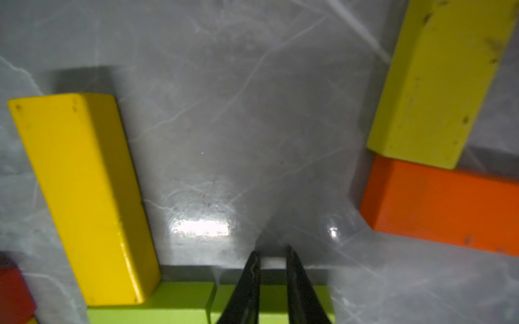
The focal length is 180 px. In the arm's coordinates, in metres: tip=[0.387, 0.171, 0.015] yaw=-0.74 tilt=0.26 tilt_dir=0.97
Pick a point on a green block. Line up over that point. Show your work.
Green block: pixel (179, 303)
Spot straight below the gripper: (266, 259)
Offset right in the image ≈ -0.044 m
Offset up in the image ≈ -0.016 m
Image right, in the arm's axes = (cos(yaw), sin(yaw)) = (cos(-0.74), sin(-0.74)) = (0.738, -0.674)
Image up, in the arm's axes = (-sin(yaw), cos(yaw)) = (0.674, 0.738)
Move = offset right × image right + offset up × image up = -0.044 × (0.738, -0.674) + (-0.016) × (0.674, 0.738) = (-0.043, 0.018) m
Goal = tip + move = (0.387, 0.171) + (-0.043, 0.018) = (0.344, 0.189) m
Distance to move = √((-0.043)² + 0.018²) = 0.047 m
Lined up already (within 0.02 m)? 0.047 ≥ 0.02, so no
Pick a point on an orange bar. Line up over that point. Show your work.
Orange bar: pixel (456, 207)
Spot straight below the gripper: (266, 259)
Offset right in the image ≈ 0.078 m
Offset up in the image ≈ 0.036 m
Image right, in the arm's axes = (cos(yaw), sin(yaw)) = (cos(-0.74), sin(-0.74)) = (0.738, -0.674)
Image up, in the arm's axes = (-sin(yaw), cos(yaw)) = (0.674, 0.738)
Move = offset right × image right + offset up × image up = 0.078 × (0.738, -0.674) + 0.036 × (0.674, 0.738) = (0.082, -0.026) m
Goal = tip + move = (0.387, 0.171) + (0.082, -0.026) = (0.469, 0.145) m
Distance to move = √(0.082² + (-0.026)²) = 0.086 m
Lined up already (within 0.02 m)? 0.086 ≥ 0.02, so no
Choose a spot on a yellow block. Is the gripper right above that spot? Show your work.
Yellow block: pixel (69, 126)
Spot straight below the gripper: (266, 259)
Offset right in the image ≈ -0.075 m
Offset up in the image ≈ 0.066 m
Image right, in the arm's axes = (cos(yaw), sin(yaw)) = (cos(-0.74), sin(-0.74)) = (0.738, -0.674)
Image up, in the arm's axes = (-sin(yaw), cos(yaw)) = (0.674, 0.738)
Move = offset right × image right + offset up × image up = -0.075 × (0.738, -0.674) + 0.066 × (0.674, 0.738) = (-0.011, 0.099) m
Goal = tip + move = (0.387, 0.171) + (-0.011, 0.099) = (0.376, 0.270) m
Distance to move = √((-0.011)² + 0.099²) = 0.100 m
Lined up (within 0.02 m)? 0.100 ≥ 0.02, so no
